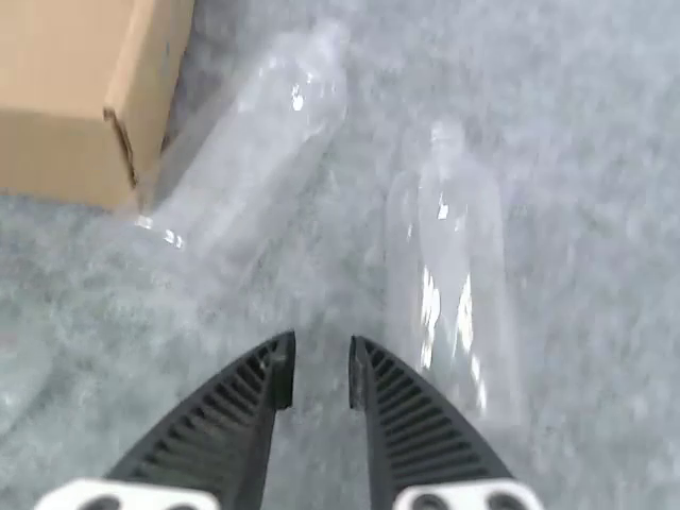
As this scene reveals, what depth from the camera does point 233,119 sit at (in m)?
0.181

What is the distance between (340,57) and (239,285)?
4.15 inches

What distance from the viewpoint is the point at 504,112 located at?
0.208m

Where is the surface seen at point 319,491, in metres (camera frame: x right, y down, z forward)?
(-0.009, 0.072, 0.147)

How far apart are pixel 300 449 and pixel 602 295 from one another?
13.0cm

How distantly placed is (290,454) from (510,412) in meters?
0.077

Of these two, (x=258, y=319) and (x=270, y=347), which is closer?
(x=270, y=347)

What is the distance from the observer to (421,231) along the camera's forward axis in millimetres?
181

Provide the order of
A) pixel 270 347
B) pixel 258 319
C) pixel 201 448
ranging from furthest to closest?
pixel 258 319, pixel 270 347, pixel 201 448

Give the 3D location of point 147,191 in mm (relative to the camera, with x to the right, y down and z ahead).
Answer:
(-71, -23, 169)

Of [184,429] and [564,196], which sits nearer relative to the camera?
[184,429]

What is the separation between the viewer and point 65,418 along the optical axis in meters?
0.141

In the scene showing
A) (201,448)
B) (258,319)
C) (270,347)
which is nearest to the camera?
(201,448)

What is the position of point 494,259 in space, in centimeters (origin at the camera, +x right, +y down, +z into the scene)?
(5.6, 0.1, 18.4)

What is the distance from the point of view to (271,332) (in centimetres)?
16.0

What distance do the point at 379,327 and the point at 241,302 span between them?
0.159ft

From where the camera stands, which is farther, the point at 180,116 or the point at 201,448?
the point at 180,116

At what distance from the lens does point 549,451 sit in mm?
166

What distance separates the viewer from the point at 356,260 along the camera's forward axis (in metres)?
0.175

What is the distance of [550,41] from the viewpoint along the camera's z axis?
0.228 meters

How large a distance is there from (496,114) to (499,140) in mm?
13

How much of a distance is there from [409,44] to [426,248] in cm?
9.6

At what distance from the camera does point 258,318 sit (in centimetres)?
16.1
